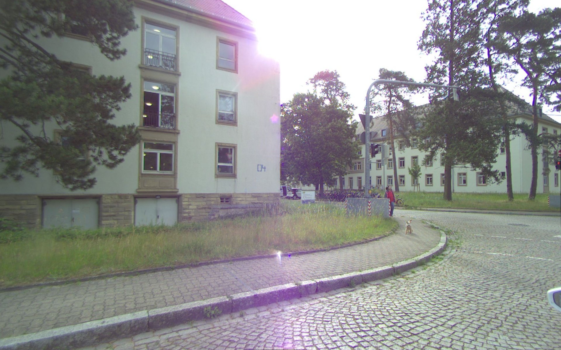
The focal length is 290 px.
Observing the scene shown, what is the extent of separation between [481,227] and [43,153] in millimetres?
15499

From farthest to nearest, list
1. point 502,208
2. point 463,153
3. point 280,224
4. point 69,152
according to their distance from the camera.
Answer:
point 463,153, point 502,208, point 69,152, point 280,224

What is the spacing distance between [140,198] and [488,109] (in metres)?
29.7

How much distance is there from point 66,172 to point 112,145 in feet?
9.17

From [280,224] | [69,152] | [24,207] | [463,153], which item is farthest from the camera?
[463,153]

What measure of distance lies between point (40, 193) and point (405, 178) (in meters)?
56.9

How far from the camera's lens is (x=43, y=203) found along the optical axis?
14744mm

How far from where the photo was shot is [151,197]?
56.9ft

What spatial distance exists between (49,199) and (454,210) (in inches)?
931

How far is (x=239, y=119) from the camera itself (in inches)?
783

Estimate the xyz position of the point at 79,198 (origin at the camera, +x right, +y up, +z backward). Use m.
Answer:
(-10.96, -1.09, -15.56)

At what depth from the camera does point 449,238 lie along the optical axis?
933cm

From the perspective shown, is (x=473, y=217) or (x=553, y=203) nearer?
(x=473, y=217)

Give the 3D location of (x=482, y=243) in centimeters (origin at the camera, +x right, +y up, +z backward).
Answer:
(571, -184, -821)

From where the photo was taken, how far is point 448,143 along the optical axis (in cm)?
2254

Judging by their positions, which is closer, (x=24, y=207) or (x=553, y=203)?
(x=24, y=207)

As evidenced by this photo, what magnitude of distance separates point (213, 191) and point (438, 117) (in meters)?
18.6

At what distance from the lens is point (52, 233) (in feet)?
24.0

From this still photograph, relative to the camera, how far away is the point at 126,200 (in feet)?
53.6

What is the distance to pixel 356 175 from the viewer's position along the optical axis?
69736mm

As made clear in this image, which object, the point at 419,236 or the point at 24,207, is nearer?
the point at 419,236

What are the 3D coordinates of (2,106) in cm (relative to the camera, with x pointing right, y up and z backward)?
(-730, 177, -749)

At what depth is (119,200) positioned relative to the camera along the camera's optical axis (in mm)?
16153
